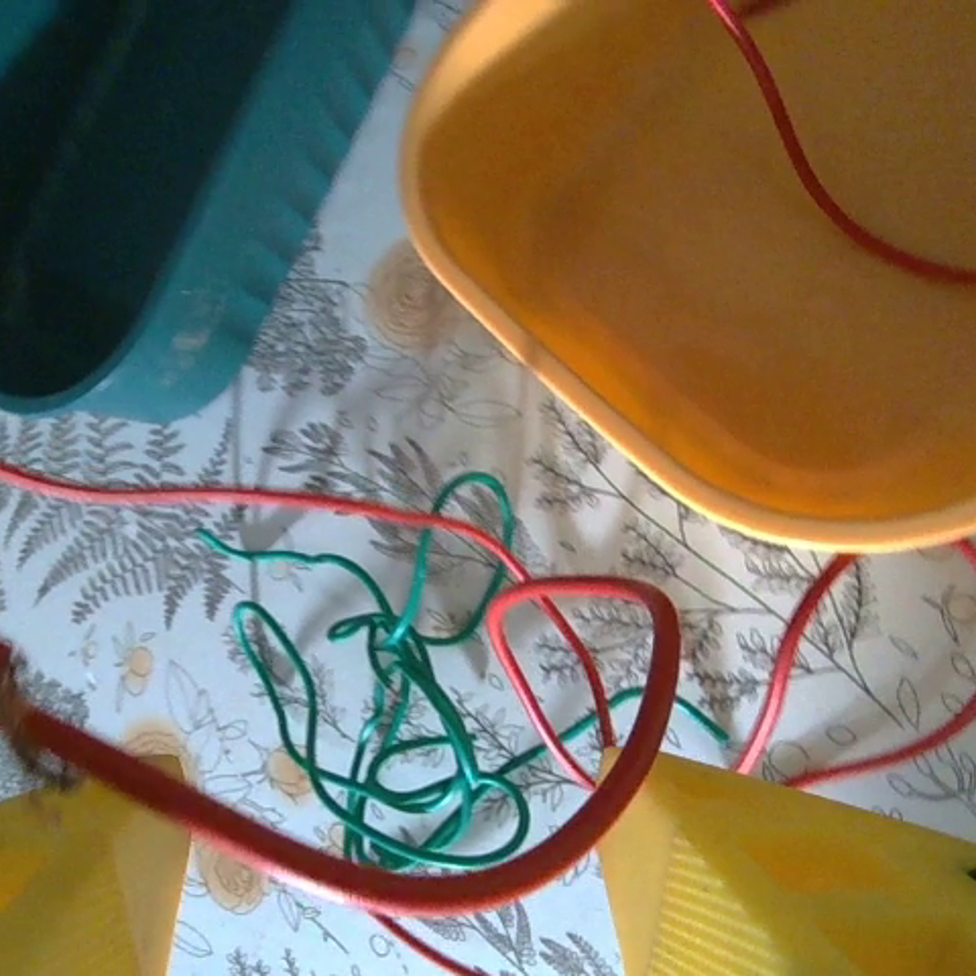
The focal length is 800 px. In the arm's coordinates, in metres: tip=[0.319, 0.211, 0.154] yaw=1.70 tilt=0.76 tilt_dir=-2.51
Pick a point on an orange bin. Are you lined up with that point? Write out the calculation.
Orange bin: at (604, 198)
Where the gripper would land, going straight down: (599, 710)
Gap right in the picture ≈ 0.013 m
Gap up in the picture ≈ 0.148 m
Picture right, in the arm's axes = (cos(yaw), sin(yaw)) = (cos(1.70), sin(1.70)) = (-0.129, 0.992)
Picture up, in the arm's axes = (-sin(yaw), cos(yaw)) = (-0.992, -0.129)
Move = gap right × picture right + gap up × picture up = 0.013 × (-0.129, 0.992) + 0.148 × (-0.992, -0.129) = (-0.148, -0.006) m
Goal = tip + move = (0.319, 0.211) + (-0.148, -0.006) = (0.171, 0.205) m
Length of the move = √((-0.148)² + (-0.006)²) = 0.148 m
Lined up (within 0.02 m)? 0.148 ≥ 0.02, so no
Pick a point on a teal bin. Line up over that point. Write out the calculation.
Teal bin: at (98, 184)
Where the gripper would land, going straight down: (599, 710)
Gap right in the picture ≈ -0.189 m
Gap up in the picture ≈ 0.209 m
Picture right, in the arm's axes = (cos(yaw), sin(yaw)) = (cos(1.70), sin(1.70)) = (-0.129, 0.992)
Picture up, in the arm's axes = (-sin(yaw), cos(yaw)) = (-0.992, -0.129)
Move = gap right × picture right + gap up × picture up = -0.189 × (-0.129, 0.992) + 0.209 × (-0.992, -0.129) = (-0.183, -0.214) m
Goal = tip + move = (0.319, 0.211) + (-0.183, -0.214) = (0.136, -0.003) m
Length of the move = √((-0.183)² + (-0.214)²) = 0.282 m
Lined up before the move (within 0.02 m)? 0.282 ≥ 0.02, so no
